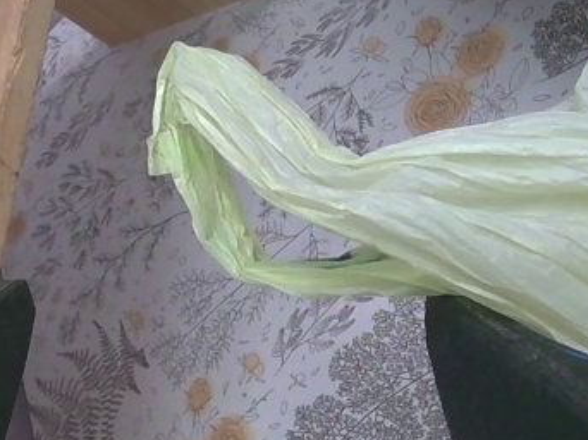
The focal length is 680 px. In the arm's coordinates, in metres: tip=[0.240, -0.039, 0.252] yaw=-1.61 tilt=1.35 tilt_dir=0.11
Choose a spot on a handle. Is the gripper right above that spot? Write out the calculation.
Handle: pixel (212, 146)
Spot straight below the gripper: (499, 422)
Offset right in the image ≈ 0.009 m, after correcting for the viewing angle (in raw pixels, the point is left of the landing spot)
Offset up in the image ≈ 0.027 m
Image right, in the arm's axes = (cos(yaw), sin(yaw)) = (cos(-1.61), sin(-1.61)) = (-0.039, -0.999)
Image up, in the arm's axes = (-sin(yaw), cos(yaw)) = (0.999, -0.039)
Move = offset right × image right + offset up × image up = 0.009 × (-0.039, -0.999) + 0.027 × (0.999, -0.039) = (0.027, -0.010) m
Target = tip + move = (0.240, -0.039) + (0.027, -0.010) = (0.267, -0.049) m
Distance to move = √(0.027² + (-0.010)²) = 0.029 m
Lined up (within 0.02 m)? 0.029 ≥ 0.02, so no
